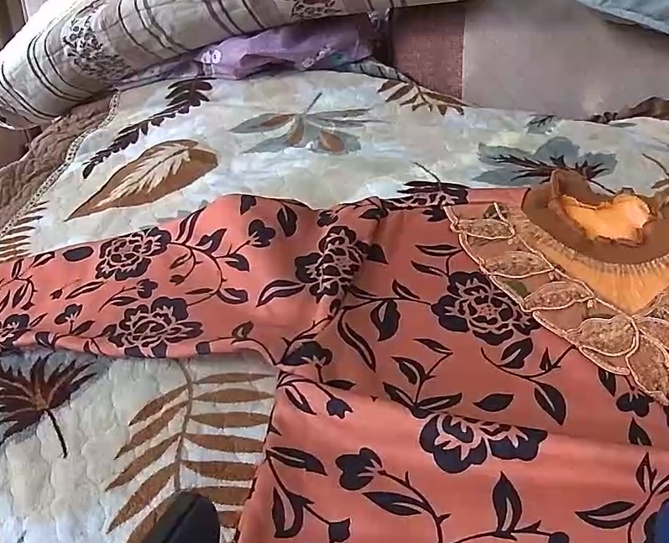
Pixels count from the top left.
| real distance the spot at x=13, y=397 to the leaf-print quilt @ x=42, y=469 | 7.2 centimeters. |
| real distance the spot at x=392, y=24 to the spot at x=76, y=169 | 46.1 centimeters. |
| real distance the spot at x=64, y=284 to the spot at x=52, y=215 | 15.6 centimeters. |
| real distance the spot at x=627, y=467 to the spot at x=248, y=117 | 54.9 centimeters. |
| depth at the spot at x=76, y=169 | 58.4 centimeters. |
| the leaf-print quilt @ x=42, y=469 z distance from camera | 27.7 centimeters. |
